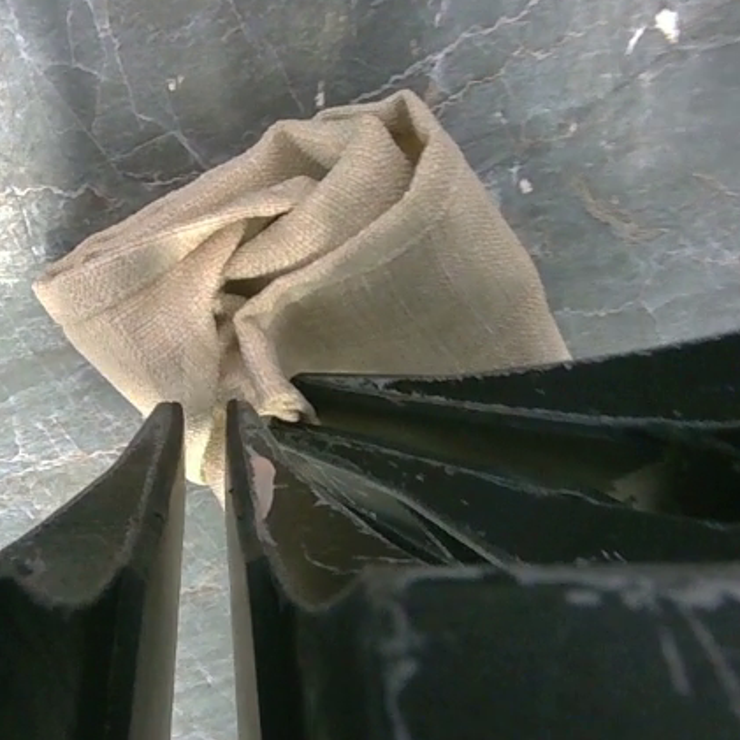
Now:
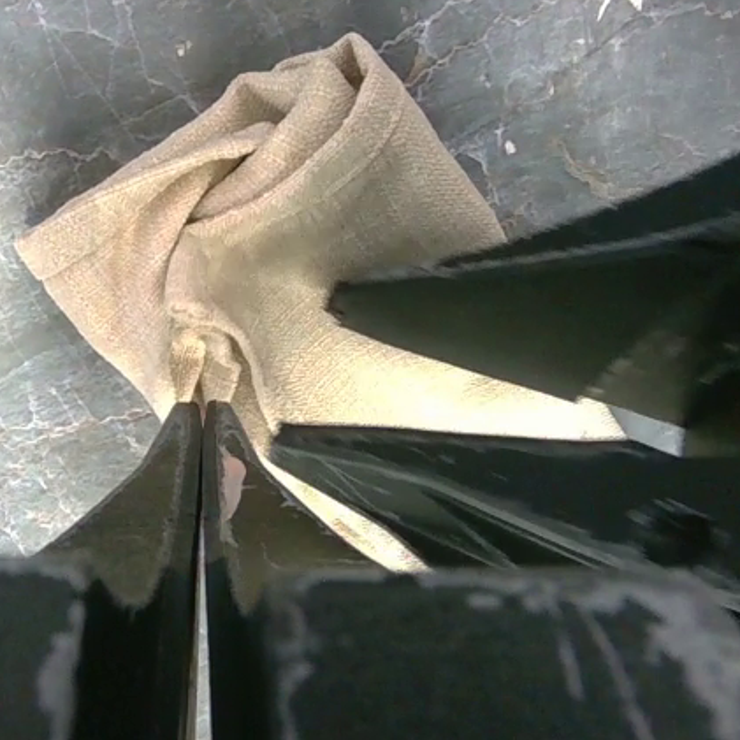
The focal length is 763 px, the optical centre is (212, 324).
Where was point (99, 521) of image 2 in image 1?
on the gripper
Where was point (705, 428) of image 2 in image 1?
moved
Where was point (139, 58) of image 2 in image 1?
[127, 93]
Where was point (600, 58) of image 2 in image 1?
[628, 94]
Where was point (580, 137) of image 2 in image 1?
[603, 176]
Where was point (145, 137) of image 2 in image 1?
[133, 175]
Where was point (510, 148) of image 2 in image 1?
[526, 187]
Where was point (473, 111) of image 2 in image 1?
[487, 149]
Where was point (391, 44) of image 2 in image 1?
[399, 79]
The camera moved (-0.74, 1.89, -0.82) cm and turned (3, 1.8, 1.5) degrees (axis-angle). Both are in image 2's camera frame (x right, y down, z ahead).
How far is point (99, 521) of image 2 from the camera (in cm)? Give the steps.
Match in image 1: it moves with the camera, so can't triangulate
Depth by eye ≈ 8.9 cm
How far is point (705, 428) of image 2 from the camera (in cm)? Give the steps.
Match in image 1: it moved, so can't triangulate
Depth by eye ≈ 15.0 cm
